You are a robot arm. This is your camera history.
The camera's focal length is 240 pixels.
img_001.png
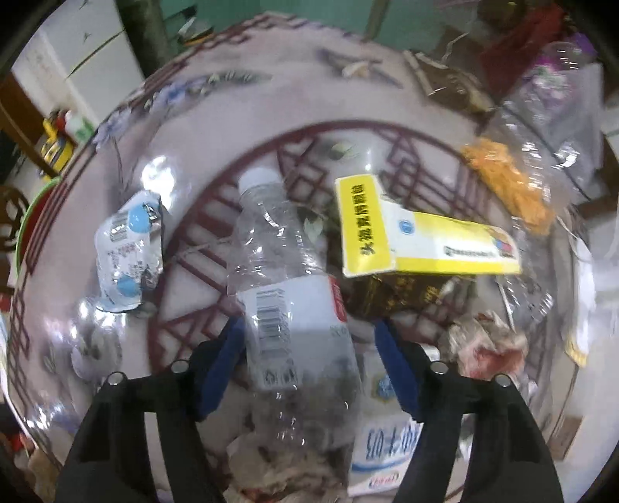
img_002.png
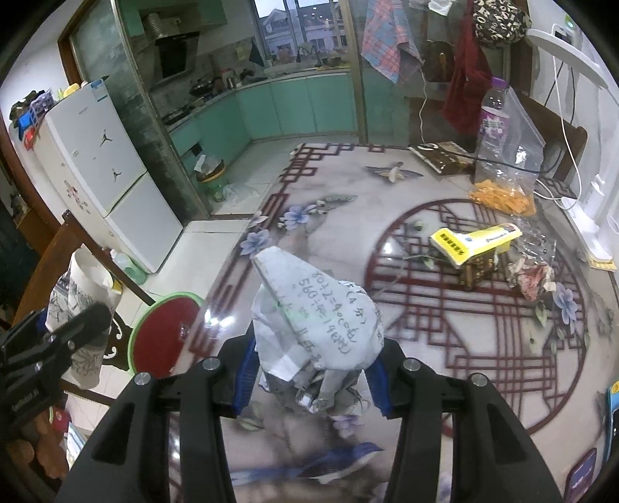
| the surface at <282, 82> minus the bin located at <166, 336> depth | 56.4 inches. |
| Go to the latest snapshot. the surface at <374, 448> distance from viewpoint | 7.5 inches. |
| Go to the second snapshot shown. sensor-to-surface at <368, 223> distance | 15.5 inches. |
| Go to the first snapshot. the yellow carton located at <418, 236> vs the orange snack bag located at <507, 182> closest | The yellow carton. |
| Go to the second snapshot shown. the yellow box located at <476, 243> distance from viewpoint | 10.4 inches. |
